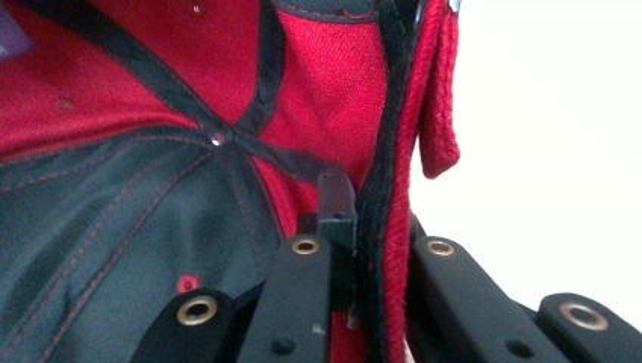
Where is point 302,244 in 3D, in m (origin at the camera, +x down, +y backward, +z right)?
(0.015, -0.076, -0.004)

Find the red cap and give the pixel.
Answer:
[333, 99]

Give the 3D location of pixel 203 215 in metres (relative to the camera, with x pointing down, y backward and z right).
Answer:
(0.014, -0.130, -0.046)

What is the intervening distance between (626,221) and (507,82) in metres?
0.089

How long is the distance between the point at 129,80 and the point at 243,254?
9.7 centimetres

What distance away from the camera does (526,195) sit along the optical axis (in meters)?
0.154

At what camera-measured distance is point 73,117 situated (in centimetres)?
13.9

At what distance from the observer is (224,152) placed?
152 mm

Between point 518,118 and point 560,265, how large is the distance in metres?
0.077

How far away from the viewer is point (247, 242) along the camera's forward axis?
12.9 centimetres

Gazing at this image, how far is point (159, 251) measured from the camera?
119 millimetres

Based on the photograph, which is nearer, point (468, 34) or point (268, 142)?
point (268, 142)

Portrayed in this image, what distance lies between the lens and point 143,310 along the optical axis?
0.350ft

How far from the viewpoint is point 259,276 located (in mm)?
121

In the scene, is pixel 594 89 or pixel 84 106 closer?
pixel 84 106

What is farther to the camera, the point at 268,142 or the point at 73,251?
the point at 268,142

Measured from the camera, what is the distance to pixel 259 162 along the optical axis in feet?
0.490

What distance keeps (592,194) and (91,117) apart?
23.3 cm
